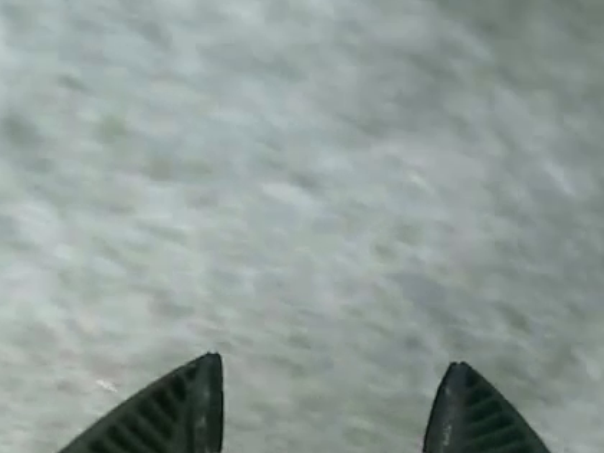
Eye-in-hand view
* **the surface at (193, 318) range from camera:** 7.8 inches
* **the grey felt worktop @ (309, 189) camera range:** 7.2 inches
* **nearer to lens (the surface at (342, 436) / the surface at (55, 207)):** the surface at (55, 207)
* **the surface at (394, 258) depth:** 7.5 inches
